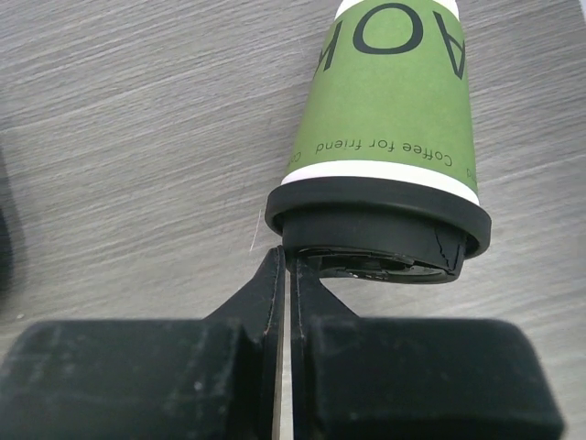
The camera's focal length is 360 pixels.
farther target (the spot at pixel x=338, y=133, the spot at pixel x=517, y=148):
spot at pixel x=517, y=148
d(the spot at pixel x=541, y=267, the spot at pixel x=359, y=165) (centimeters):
18.1
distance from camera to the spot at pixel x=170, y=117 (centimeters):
24.4
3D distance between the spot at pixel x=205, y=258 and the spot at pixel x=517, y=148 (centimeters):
21.4
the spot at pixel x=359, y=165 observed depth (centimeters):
11.2
